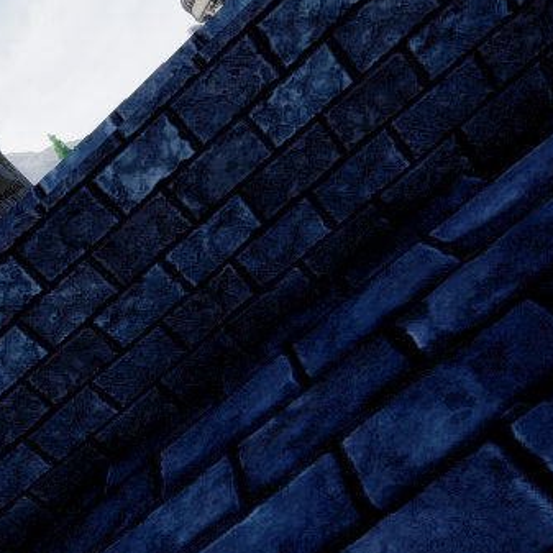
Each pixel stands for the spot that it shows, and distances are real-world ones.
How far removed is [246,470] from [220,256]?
77 centimetres

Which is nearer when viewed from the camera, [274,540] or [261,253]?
[274,540]

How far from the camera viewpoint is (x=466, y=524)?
1064mm

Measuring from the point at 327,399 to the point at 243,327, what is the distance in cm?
57

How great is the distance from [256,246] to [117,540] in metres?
1.15

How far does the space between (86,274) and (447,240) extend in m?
1.28

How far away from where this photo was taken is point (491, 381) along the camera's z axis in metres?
1.28

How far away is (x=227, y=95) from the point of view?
1797mm

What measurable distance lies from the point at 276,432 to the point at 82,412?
89 cm

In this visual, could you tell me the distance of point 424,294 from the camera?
1704 mm

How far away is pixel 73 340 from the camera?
1.95 meters

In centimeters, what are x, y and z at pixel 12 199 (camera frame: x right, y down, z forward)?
(-2643, -766, 5007)

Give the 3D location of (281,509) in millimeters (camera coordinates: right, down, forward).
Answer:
(7, 616, 1378)

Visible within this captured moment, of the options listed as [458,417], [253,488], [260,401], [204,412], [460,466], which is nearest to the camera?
[460,466]

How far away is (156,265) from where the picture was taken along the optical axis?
1.93m

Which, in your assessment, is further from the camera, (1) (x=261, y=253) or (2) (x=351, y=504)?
(1) (x=261, y=253)

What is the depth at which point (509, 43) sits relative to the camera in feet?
6.42

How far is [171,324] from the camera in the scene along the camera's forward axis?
2.02 m

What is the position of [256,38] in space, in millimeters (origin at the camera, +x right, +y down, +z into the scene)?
(-74, -786, 1761)

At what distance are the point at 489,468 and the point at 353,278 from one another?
1.02m

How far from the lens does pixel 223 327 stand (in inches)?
81.6

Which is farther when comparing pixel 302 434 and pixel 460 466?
pixel 302 434

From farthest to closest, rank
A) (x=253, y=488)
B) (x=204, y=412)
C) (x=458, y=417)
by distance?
(x=204, y=412) → (x=253, y=488) → (x=458, y=417)
